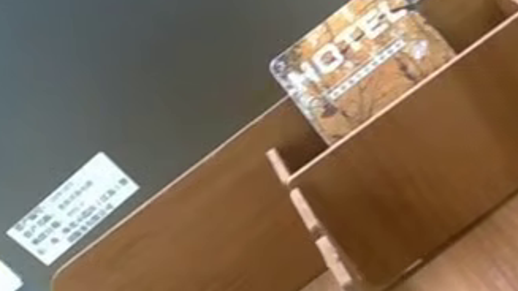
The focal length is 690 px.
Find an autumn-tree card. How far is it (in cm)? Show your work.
Pixel: (373, 49)
Endpoints: (300, 107), (420, 14)
Size in pixels = √((420 - 300)² + (107 - 14)²) = 152 px
True size ≈ 5.2 cm
Distance = focal length · true size / size in pixels = 690 · 5.2 / 152 = 23.6 cm
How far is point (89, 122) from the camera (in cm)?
33.8
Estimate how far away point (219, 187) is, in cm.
24.0
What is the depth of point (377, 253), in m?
0.23
